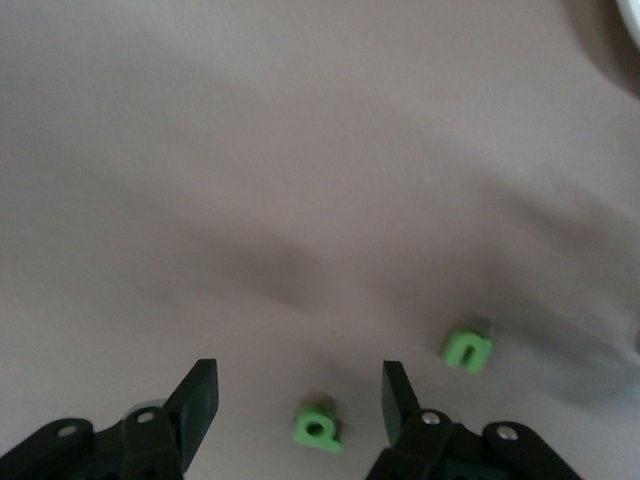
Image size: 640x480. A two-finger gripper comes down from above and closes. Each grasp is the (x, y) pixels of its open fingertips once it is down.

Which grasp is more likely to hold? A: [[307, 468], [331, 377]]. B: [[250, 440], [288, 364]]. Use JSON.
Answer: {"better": "A", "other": "misses"}

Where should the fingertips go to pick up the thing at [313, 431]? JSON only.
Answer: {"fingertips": [[309, 453], [333, 394]]}

